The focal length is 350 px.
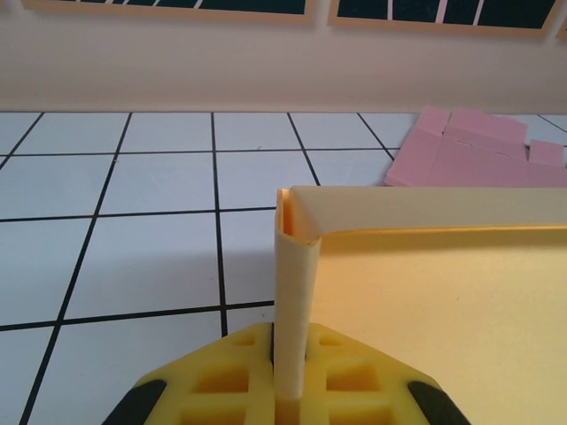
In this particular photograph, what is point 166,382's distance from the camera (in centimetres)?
6.3

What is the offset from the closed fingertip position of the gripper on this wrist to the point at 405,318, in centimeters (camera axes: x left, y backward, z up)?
(-4.3, -3.3, -0.3)

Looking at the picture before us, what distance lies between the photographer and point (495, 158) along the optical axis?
1.365 ft

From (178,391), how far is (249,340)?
21mm

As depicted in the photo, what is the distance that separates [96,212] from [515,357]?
11.65 inches

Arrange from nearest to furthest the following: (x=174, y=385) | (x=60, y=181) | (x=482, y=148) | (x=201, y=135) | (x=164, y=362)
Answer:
1. (x=174, y=385)
2. (x=164, y=362)
3. (x=60, y=181)
4. (x=201, y=135)
5. (x=482, y=148)

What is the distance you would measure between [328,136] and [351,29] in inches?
6.03

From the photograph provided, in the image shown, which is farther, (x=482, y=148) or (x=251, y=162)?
(x=482, y=148)

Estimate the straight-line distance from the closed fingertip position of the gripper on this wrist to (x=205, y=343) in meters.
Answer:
0.133

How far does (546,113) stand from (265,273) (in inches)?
24.07

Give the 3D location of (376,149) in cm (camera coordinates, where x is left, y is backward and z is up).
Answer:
(-11.1, -41.3, 7.7)

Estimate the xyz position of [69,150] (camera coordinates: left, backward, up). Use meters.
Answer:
(0.219, -0.359, 0.067)

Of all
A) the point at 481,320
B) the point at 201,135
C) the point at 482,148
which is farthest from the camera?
the point at 482,148

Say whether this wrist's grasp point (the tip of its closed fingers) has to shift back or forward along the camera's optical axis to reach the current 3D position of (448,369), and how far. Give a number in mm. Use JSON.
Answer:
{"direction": "forward", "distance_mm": 37}

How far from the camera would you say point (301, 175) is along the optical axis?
357mm

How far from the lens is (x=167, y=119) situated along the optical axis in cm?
42.7

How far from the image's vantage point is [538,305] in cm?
13.2

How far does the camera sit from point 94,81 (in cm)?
44.1

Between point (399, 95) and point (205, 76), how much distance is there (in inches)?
11.15

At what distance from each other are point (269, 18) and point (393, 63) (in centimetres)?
18.6

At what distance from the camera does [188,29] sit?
423 millimetres

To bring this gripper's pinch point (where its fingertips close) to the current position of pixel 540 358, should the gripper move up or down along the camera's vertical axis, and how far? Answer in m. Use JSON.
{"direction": "down", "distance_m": 0.022}

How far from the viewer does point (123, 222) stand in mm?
284

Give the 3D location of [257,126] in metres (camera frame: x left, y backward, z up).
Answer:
(0.030, -0.432, 0.109)

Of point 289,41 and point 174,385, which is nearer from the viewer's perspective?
point 174,385

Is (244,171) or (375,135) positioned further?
(375,135)

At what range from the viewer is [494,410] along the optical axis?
5.37 inches
